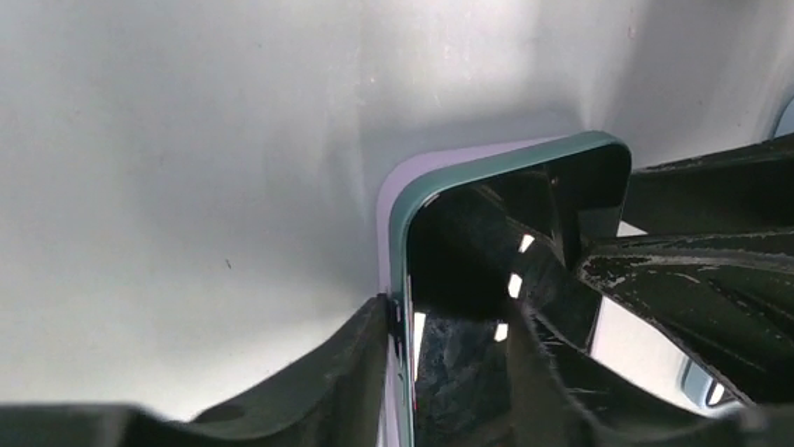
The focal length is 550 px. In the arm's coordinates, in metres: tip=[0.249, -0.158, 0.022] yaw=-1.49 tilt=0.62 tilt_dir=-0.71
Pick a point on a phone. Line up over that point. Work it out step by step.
Phone: pixel (481, 226)
Spot straight below the gripper: (446, 310)
Gap right in the picture ≈ 0.007 m
Gap up in the picture ≈ 0.026 m
Picture right, in the arm's axes = (cos(yaw), sin(yaw)) = (cos(-1.49), sin(-1.49)) = (0.081, -0.997)
Picture up, in the arm's axes = (-sin(yaw), cos(yaw)) = (0.997, 0.081)
Move = gap right × picture right + gap up × picture up = 0.007 × (0.081, -0.997) + 0.026 × (0.997, 0.081) = (0.026, -0.005) m
Target = tip + move = (0.249, -0.158) + (0.026, -0.005) = (0.275, -0.163) m
Length of the move = √(0.026² + (-0.005)²) = 0.026 m
Lined up before moving (within 0.02 m)? 0.026 ≥ 0.02, so no
